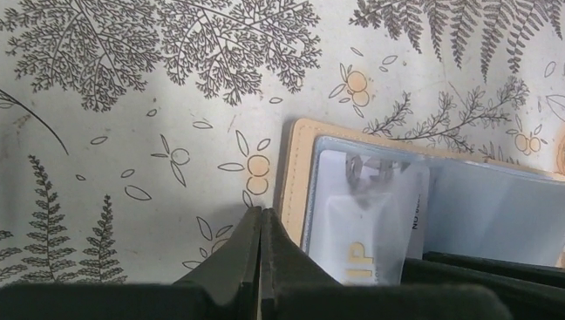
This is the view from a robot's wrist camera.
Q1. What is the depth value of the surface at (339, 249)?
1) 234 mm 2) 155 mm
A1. 2) 155 mm

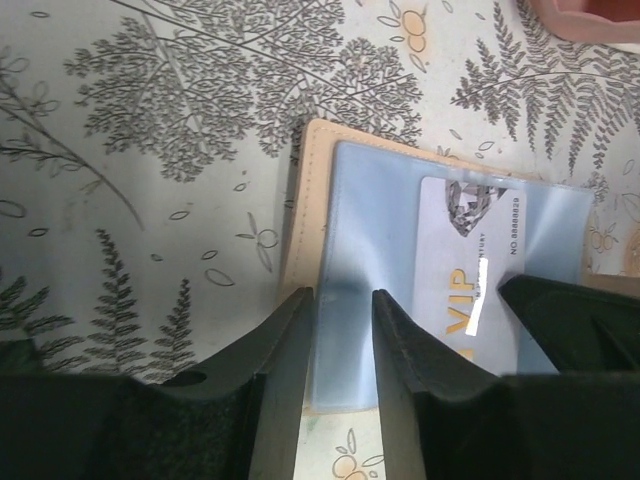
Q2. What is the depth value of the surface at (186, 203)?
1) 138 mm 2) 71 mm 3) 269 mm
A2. 1) 138 mm

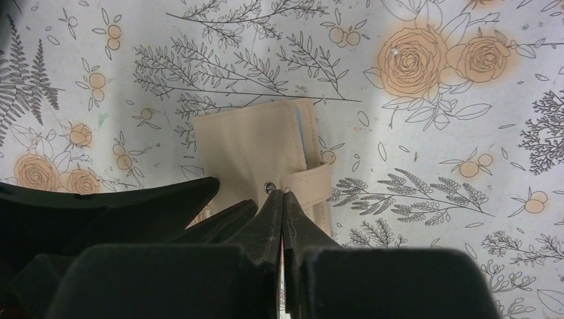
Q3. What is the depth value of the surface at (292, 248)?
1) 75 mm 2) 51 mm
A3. 1) 75 mm

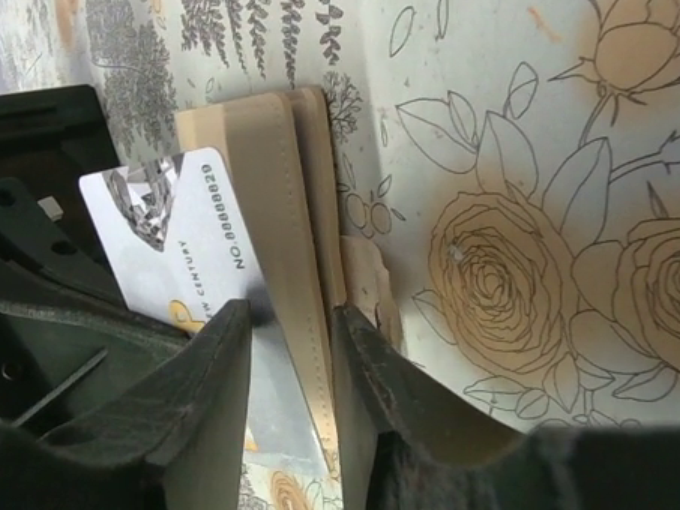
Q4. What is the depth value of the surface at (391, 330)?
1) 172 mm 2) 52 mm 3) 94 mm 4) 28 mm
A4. 1) 172 mm

